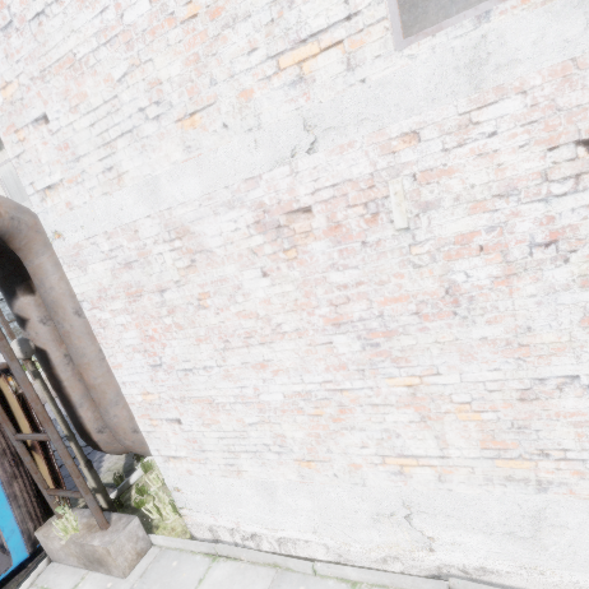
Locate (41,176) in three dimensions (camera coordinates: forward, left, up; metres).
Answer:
(4.41, 2.68, 1.22)

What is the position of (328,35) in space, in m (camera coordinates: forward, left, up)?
(2.96, -0.22, 1.72)

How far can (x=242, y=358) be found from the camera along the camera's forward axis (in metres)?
4.15

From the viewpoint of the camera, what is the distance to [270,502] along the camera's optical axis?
15.5 feet

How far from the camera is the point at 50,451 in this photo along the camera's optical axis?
7.02 m

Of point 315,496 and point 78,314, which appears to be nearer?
point 315,496

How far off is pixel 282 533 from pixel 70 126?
5.06m

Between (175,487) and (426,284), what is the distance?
4.41 meters

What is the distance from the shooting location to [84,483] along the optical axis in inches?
210

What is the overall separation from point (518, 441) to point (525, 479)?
1.30 ft

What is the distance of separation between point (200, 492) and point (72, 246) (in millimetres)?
3466

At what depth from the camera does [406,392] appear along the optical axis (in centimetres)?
356

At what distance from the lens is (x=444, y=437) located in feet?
11.7

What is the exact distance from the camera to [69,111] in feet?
13.1

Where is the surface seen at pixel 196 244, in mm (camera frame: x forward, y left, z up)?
(3915, 929, 456)

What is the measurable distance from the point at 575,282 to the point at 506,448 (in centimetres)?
148

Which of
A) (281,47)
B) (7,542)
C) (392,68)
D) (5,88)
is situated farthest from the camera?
(7,542)

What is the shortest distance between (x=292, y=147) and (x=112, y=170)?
1877 millimetres

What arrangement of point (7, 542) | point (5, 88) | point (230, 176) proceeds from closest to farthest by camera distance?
1. point (230, 176)
2. point (5, 88)
3. point (7, 542)

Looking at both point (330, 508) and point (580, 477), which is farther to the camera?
point (330, 508)

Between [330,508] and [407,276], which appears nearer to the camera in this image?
[407,276]

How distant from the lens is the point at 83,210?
14.2 ft

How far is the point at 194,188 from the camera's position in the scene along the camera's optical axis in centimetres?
373
